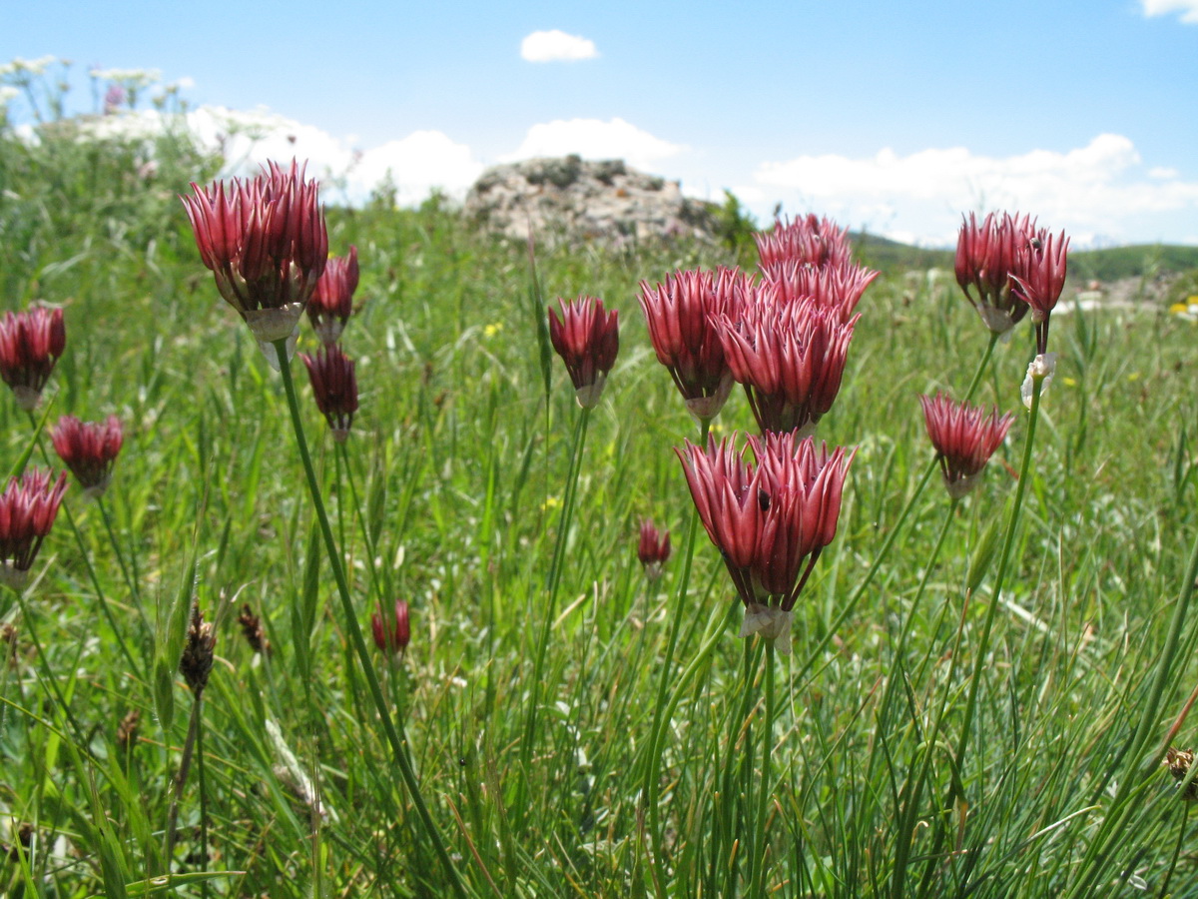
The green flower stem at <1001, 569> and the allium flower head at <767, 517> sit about 8.5 cm from each other.
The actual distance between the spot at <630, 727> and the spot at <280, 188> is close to 18.7 cm.
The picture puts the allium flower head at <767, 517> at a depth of 19.2 cm.
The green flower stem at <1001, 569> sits 24.8 cm from the camera.
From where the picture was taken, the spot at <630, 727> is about 32.2 cm away.
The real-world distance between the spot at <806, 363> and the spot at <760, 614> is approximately 5.5 cm.
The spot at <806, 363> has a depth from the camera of 22.1 cm.
